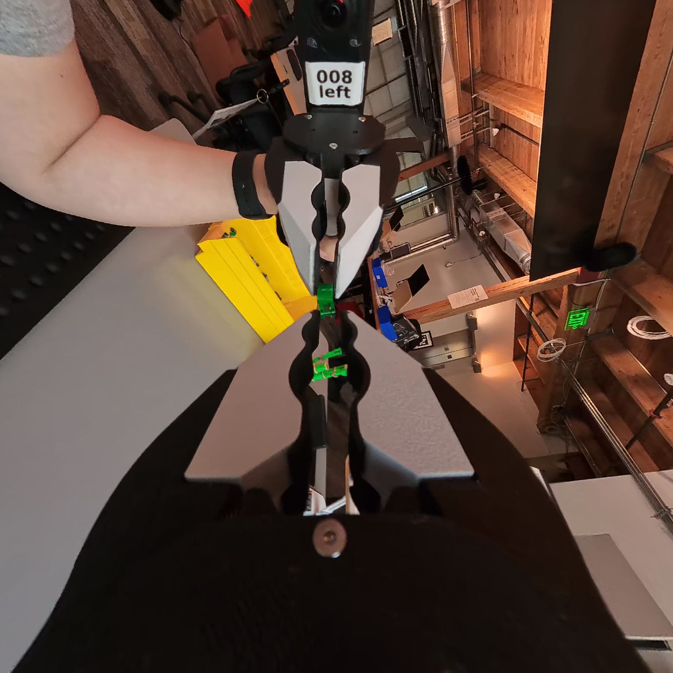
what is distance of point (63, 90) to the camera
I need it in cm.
24 cm.

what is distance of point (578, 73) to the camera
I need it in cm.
209 cm.

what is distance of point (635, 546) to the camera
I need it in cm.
314 cm.

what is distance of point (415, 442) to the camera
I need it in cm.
7 cm.

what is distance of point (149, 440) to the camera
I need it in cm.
35 cm.

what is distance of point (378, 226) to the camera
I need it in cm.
17 cm.

